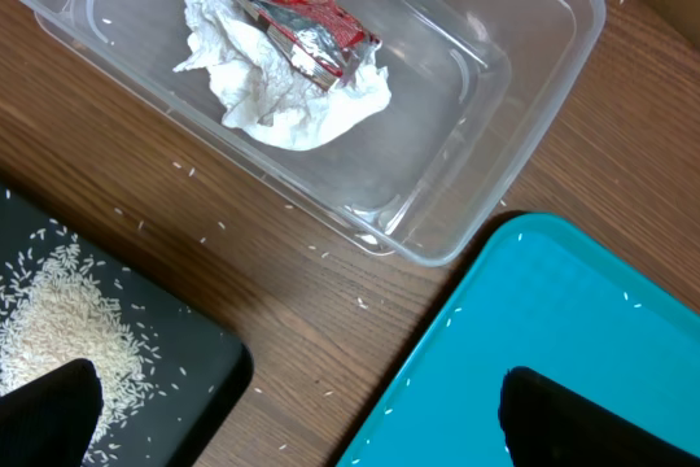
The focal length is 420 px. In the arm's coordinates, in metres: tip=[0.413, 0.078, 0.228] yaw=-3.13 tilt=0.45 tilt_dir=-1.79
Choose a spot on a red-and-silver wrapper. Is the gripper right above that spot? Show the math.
Red-and-silver wrapper: at (322, 39)
Where the gripper would land: (267, 271)
Offset right in the picture ≈ 0.031 m
Offset up in the picture ≈ 0.154 m
Picture right, in the arm's axes = (cos(yaw), sin(yaw)) = (cos(-3.13), sin(-3.13)) = (-1.000, -0.012)
Picture up, in the arm's axes = (-sin(yaw), cos(yaw)) = (0.012, -1.000)
Move = offset right · picture right + offset up · picture up = 0.031 · (-1.000, -0.012) + 0.154 · (0.012, -1.000) = (-0.029, -0.154) m
Goal = tip + move = (0.413, 0.078) + (-0.029, -0.154) = (0.384, -0.076) m
Length of the move = √((-0.029)² + (-0.154)²) = 0.157 m
Lined up (within 0.02 m)? 0.157 ≥ 0.02, so no
